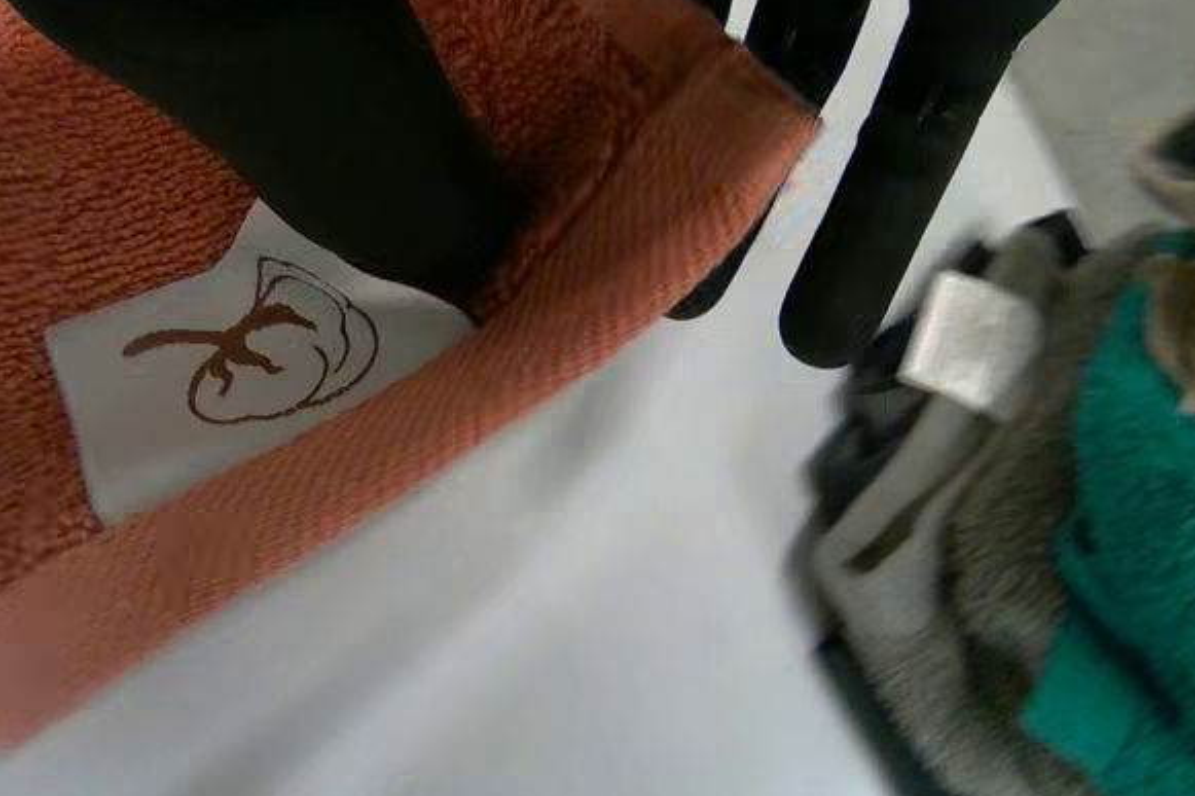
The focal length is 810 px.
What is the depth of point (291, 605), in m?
0.150
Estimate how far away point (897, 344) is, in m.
0.284
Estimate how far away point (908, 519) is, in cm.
22.0
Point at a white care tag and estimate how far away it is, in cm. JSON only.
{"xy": [975, 346], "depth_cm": 25.0}
